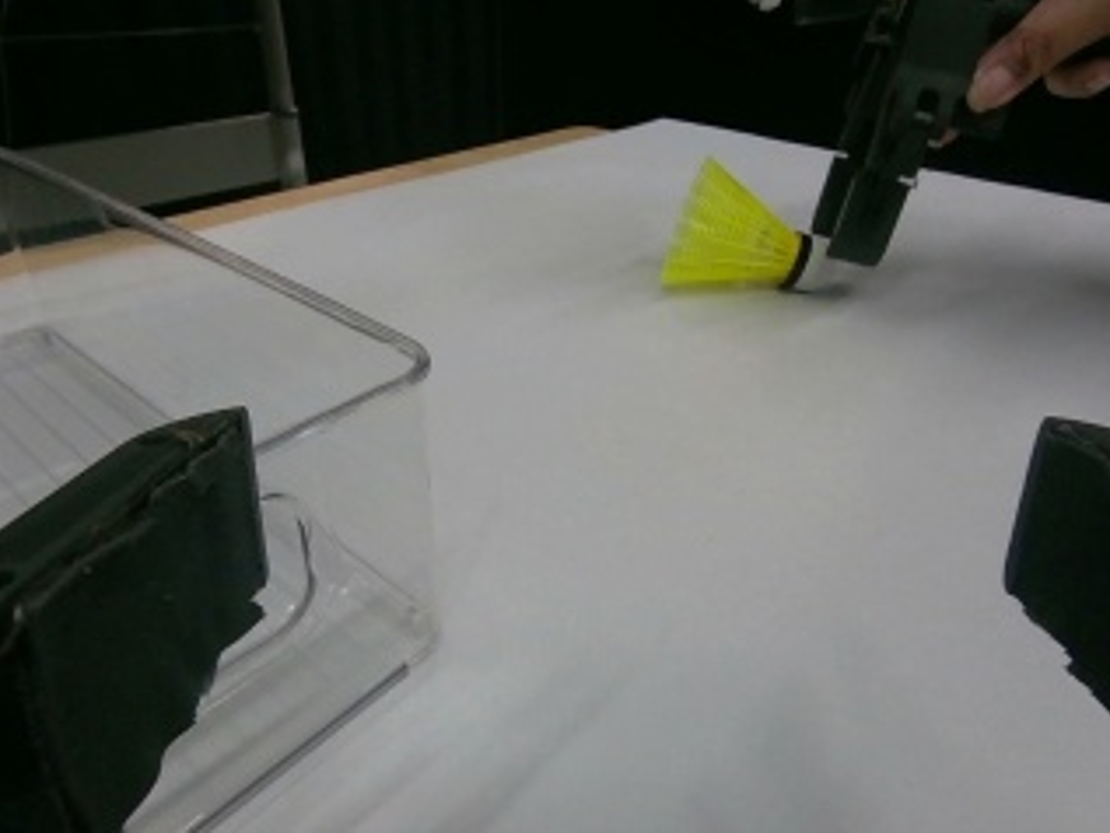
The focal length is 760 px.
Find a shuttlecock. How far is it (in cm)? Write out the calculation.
Position in the image: (726, 236)
Edges: (679, 218), (792, 275)
Apparent size = √((792 - 679)² + (275 - 218)²) = 127 px
Physical size ≈ 6.4 cm
Depth = focal length · physical size / apparent size = 760 · 6.4 / 127 = 38.3 cm
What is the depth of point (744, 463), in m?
0.257
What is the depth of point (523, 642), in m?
0.190
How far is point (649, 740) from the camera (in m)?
0.168
